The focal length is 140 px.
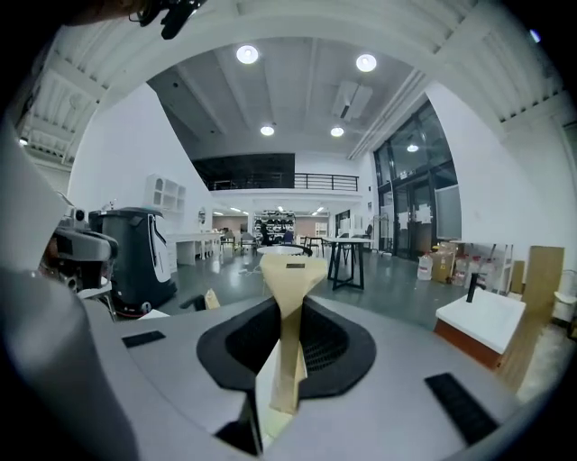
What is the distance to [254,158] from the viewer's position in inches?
205.59

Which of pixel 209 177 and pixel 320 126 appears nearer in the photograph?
pixel 320 126

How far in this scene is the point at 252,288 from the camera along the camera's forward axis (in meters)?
1.799

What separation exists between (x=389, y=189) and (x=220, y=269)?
5212mm

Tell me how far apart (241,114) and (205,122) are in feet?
4.727

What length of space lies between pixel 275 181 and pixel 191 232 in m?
3.776

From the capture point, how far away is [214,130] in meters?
4.142

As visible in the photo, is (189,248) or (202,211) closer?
(189,248)

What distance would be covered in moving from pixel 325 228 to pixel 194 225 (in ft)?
18.380

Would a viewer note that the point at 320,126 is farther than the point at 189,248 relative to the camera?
Yes

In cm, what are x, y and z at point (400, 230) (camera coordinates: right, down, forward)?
(318.7, 12.0, 336.6)

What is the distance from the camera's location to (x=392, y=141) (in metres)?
3.315

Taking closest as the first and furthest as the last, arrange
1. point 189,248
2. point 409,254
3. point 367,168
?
point 189,248 < point 409,254 < point 367,168

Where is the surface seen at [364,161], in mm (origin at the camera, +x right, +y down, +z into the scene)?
(2814, -2552, 4619)

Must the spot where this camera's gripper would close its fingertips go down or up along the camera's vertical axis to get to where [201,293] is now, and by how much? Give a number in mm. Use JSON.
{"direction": "down", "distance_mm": 805}

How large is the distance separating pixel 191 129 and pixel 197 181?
3.267m

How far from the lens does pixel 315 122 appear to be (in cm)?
407.3

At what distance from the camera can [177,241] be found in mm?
2027

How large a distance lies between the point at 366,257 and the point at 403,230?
1.366m

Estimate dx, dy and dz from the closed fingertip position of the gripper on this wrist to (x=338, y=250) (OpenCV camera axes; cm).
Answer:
(63.7, 27.4, 167.4)

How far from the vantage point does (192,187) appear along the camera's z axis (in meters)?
2.687

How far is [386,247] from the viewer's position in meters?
3.954

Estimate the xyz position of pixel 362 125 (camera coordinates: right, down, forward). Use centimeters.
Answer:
(250.3, -361.4, 382.8)

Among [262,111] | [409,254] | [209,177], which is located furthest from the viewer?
[209,177]

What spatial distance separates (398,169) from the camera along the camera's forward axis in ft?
10.929

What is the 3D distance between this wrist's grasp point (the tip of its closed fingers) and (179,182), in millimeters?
3285

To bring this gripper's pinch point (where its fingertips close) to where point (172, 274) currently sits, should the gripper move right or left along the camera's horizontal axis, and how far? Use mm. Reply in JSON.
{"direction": "left", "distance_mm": 2110}
